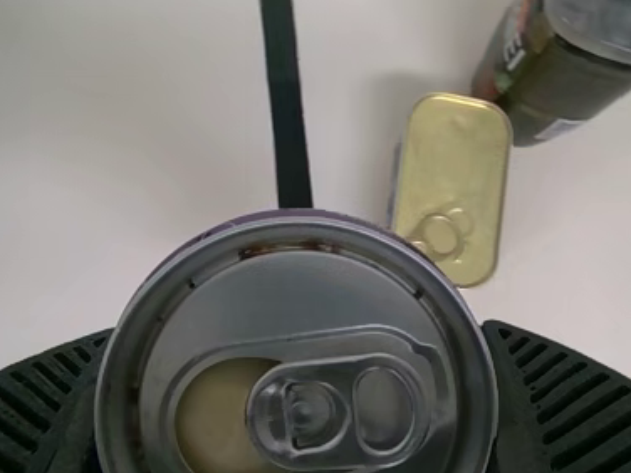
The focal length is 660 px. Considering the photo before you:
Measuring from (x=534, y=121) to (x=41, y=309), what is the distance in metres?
0.279

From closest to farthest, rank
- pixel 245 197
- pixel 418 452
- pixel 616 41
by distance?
pixel 418 452 → pixel 616 41 → pixel 245 197

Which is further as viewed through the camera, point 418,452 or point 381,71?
point 381,71

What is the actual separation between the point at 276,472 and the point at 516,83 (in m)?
0.281

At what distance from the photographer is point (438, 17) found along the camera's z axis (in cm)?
40.9

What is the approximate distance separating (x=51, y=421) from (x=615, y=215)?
0.373 metres

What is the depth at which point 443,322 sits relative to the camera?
91mm

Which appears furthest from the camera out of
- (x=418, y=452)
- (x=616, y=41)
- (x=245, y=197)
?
(x=245, y=197)

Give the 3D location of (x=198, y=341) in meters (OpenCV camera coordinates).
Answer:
(-0.016, 0.014, 0.090)

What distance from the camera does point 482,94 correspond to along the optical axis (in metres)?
0.366

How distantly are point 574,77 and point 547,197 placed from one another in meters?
0.108

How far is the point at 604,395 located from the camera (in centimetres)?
8.8

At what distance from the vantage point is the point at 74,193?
36.9 cm

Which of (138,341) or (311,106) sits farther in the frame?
(311,106)

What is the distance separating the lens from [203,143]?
1.249 ft

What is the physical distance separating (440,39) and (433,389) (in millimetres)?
351

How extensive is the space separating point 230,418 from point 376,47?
1.128 ft

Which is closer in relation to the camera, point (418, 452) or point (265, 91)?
point (418, 452)

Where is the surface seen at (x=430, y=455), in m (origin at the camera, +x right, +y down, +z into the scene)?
(0.016, 0.030, 0.088)

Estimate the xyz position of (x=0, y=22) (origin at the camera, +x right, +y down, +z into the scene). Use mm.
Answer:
(-174, -118, 387)

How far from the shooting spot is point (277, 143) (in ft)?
1.259

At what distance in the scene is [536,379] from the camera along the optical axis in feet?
0.322

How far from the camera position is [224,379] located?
0.295ft
